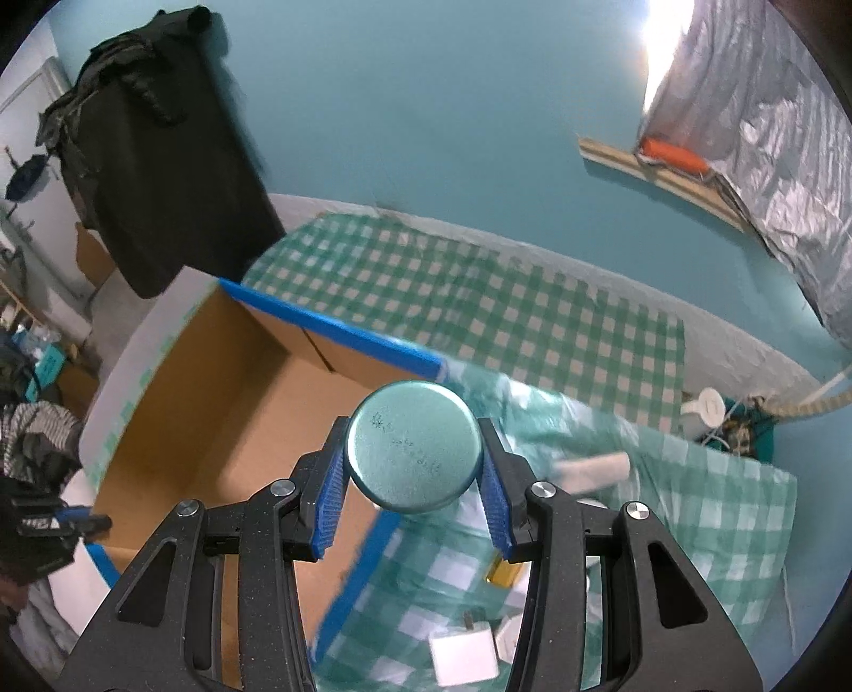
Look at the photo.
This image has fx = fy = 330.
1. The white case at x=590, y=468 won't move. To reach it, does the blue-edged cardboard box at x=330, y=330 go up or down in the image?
down
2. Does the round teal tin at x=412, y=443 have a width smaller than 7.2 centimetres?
yes
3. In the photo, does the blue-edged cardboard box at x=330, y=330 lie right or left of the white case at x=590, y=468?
left
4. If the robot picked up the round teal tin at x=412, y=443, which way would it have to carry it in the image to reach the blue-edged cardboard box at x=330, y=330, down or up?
up
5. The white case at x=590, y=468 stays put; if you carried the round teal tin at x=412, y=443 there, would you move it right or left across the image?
right
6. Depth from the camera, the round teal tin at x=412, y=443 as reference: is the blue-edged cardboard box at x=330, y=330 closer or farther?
farther
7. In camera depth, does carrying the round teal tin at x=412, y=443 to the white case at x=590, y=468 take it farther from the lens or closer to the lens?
farther
